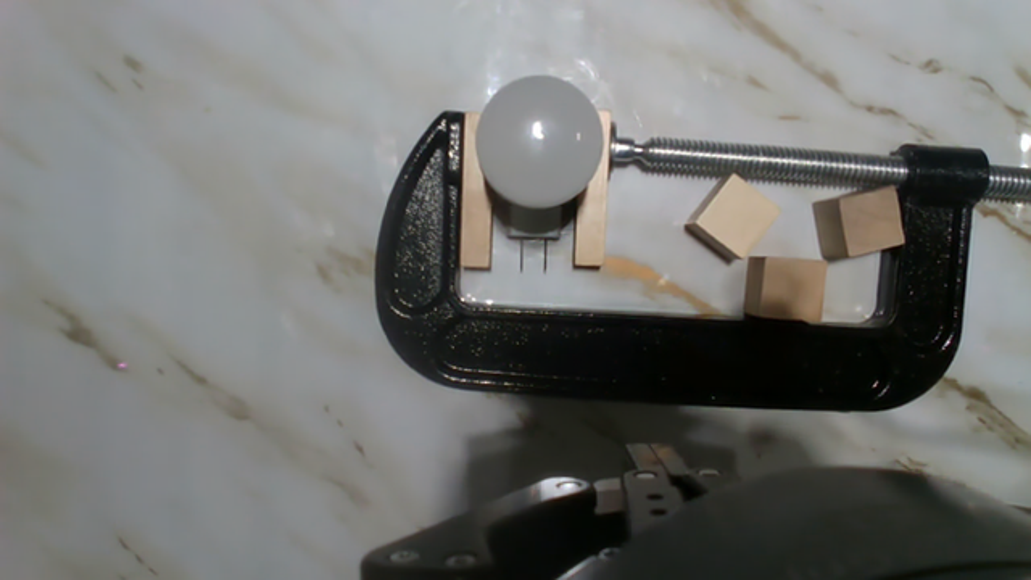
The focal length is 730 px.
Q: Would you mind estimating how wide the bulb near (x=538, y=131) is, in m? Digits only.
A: 0.047
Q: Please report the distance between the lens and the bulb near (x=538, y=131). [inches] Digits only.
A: 10.6
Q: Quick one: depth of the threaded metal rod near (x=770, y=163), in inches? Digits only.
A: 14.2
